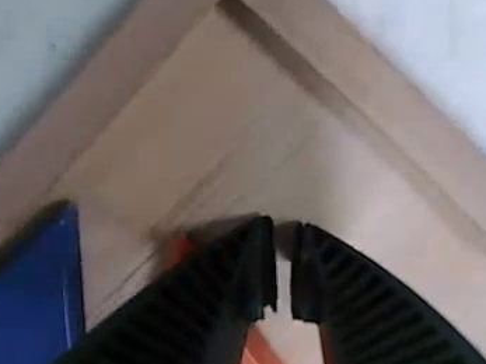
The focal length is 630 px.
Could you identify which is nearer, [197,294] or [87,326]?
[197,294]

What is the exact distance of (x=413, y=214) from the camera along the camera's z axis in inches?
4.92

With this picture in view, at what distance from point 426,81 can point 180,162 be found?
4.9 centimetres

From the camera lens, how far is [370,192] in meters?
0.12

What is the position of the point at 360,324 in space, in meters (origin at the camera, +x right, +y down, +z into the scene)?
(0.018, 0.022, 0.098)

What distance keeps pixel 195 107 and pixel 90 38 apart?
0.071ft

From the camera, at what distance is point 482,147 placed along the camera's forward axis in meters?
0.12

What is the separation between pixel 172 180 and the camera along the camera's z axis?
122 millimetres

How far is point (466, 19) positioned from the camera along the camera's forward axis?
4.46 inches

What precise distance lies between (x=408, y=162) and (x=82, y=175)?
2.45 inches

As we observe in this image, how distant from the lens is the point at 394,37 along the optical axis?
0.11m

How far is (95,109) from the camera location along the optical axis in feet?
0.38

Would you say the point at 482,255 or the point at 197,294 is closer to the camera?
the point at 197,294

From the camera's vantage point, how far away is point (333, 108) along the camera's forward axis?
11.8 cm

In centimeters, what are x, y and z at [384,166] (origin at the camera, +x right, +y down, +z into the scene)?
(2.8, -0.3, 12.2)

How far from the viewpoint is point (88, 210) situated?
0.405 ft

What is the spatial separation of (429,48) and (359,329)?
54 millimetres

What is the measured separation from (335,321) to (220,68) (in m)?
0.05

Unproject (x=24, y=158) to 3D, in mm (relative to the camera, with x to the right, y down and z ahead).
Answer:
(-39, -4, 119)

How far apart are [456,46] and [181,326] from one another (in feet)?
0.23
